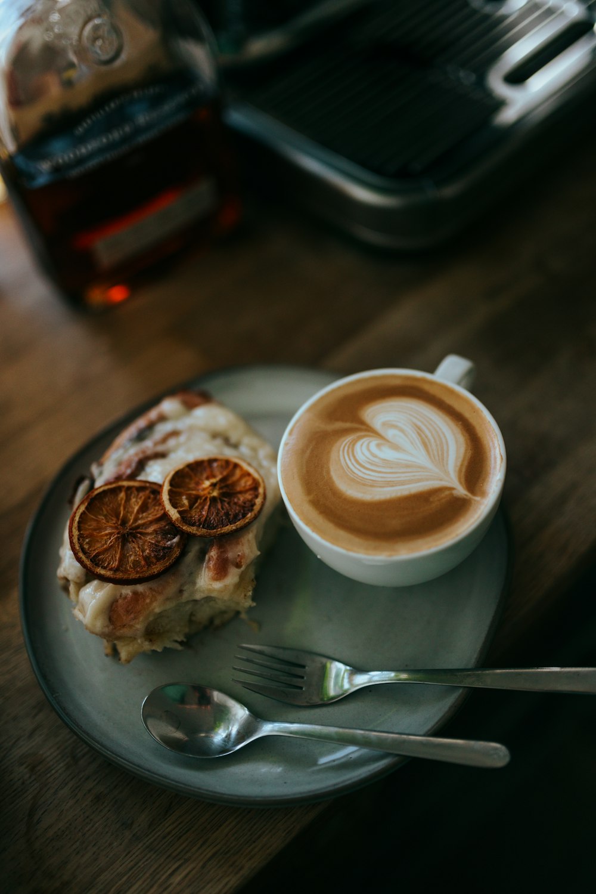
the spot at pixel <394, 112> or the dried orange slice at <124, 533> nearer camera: The dried orange slice at <124, 533>.
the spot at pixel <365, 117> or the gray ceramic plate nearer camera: The gray ceramic plate.
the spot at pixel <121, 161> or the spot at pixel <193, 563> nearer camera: The spot at pixel <193, 563>.
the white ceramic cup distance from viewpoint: 39 cm.
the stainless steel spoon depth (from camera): 40 cm.
